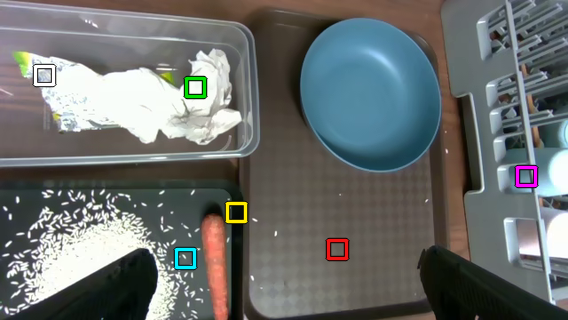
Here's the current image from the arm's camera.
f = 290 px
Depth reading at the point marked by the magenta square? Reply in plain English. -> Around 36.9 cm.
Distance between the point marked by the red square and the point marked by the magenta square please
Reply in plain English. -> Approximately 26.1 cm.
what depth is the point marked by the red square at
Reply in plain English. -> About 38.5 cm from the camera.
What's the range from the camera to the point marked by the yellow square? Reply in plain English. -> I'd estimate 35.3 cm.
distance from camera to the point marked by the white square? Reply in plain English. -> It's about 27.8 cm away.
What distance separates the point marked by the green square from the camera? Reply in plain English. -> Looks like 31.6 cm.
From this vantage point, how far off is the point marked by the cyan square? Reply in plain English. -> It's 33.3 cm away.
